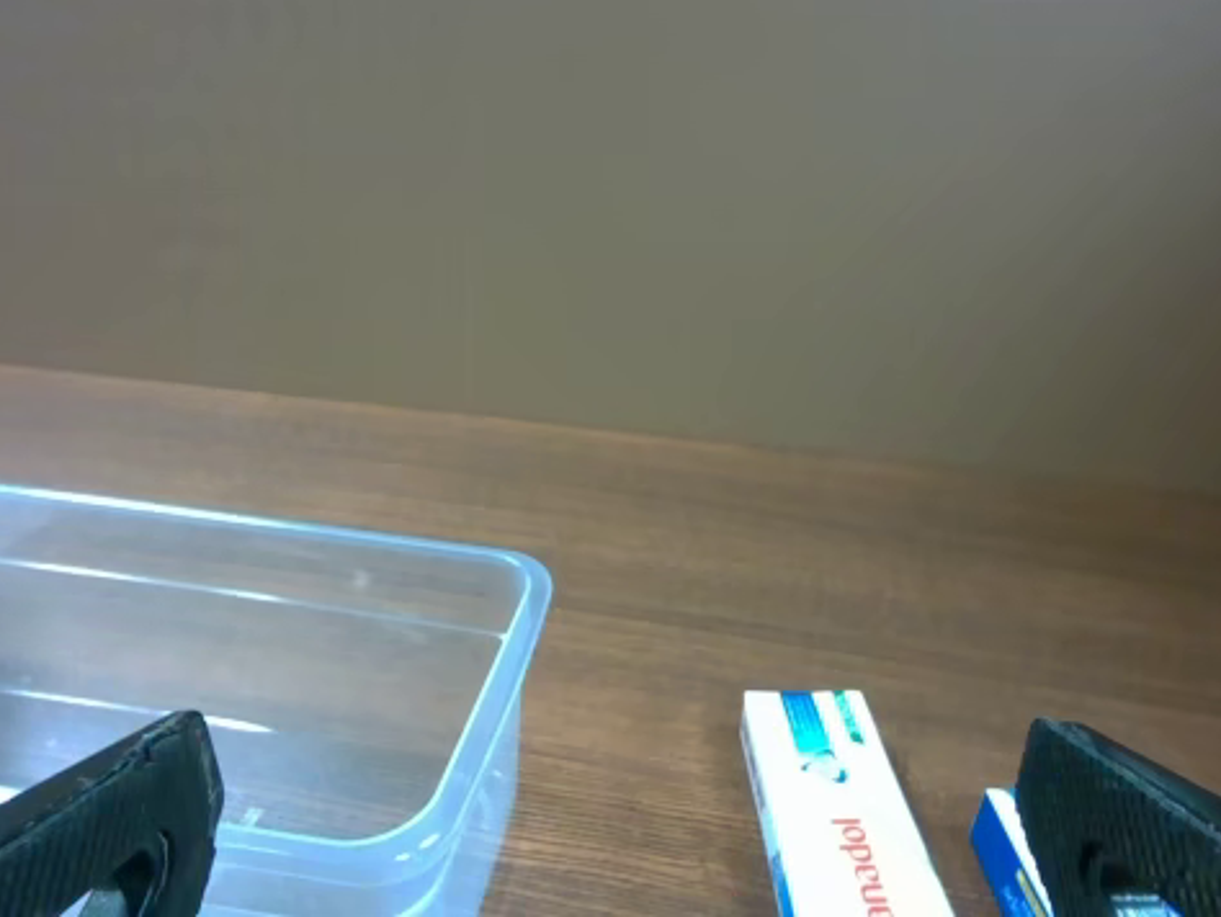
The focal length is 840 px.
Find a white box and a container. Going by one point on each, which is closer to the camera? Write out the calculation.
White box: at (851, 866), depth ≈ 27.9 cm
Container: at (45, 616), depth ≈ 32.9 cm
Compare the depths: 27.9 < 32.9
Answer: white box
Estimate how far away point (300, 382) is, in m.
0.662
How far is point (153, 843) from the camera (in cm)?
8.1
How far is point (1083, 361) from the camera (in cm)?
57.8
